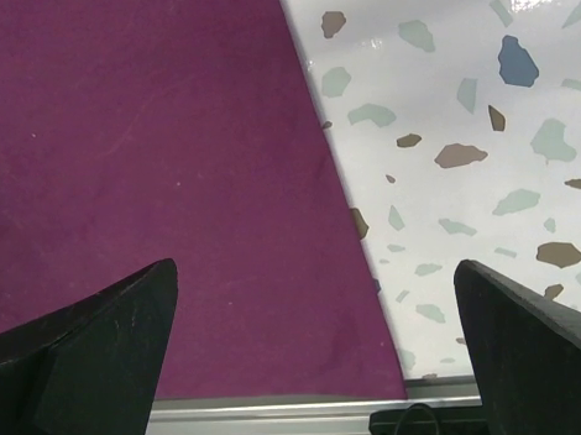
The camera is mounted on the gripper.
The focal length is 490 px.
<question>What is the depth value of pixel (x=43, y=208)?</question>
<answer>280 millimetres</answer>
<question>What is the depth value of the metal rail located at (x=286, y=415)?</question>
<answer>372 millimetres</answer>
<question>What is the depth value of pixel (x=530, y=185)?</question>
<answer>205 millimetres</answer>
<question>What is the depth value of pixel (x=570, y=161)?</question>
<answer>194 millimetres</answer>
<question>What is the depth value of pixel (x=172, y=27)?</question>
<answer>195 millimetres</answer>
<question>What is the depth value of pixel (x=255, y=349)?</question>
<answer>324 millimetres</answer>
